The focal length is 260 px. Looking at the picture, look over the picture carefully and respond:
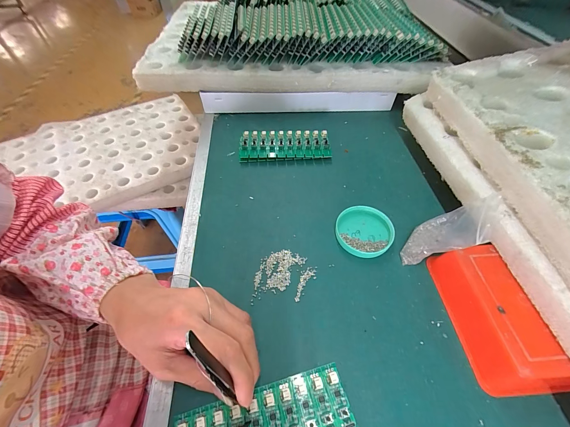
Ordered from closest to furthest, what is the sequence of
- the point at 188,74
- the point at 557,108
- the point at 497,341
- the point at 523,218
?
the point at 497,341, the point at 523,218, the point at 557,108, the point at 188,74

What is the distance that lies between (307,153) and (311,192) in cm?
7.1

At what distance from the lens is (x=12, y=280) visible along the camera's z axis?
0.255 metres

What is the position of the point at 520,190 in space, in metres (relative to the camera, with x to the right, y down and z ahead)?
(0.216, -0.021, 0.235)

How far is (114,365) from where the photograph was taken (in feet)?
1.044

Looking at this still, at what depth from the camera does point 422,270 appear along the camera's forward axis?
28.7 cm

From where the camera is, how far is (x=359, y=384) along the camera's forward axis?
0.729 feet

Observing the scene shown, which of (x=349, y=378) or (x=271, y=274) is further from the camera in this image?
(x=271, y=274)

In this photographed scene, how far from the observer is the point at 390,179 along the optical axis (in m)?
0.370

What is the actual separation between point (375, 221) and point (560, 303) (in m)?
0.168

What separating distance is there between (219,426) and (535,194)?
1.073 ft

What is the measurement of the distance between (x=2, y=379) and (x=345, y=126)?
0.491m

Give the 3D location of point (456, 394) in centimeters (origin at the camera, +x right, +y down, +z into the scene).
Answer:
(14.5, 15.4, 21.8)

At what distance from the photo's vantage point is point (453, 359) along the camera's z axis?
0.234m

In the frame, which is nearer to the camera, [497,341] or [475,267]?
[497,341]

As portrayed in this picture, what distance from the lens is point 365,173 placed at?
14.99 inches

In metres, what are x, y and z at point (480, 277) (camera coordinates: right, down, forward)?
(0.182, 0.059, 0.238)

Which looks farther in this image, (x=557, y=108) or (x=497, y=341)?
(x=557, y=108)

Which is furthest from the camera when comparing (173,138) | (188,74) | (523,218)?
(173,138)

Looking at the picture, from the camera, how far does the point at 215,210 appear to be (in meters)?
0.339

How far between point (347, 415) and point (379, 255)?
0.515 feet

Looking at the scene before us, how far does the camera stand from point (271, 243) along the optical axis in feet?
1.010

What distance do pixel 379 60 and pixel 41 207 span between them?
0.514 m
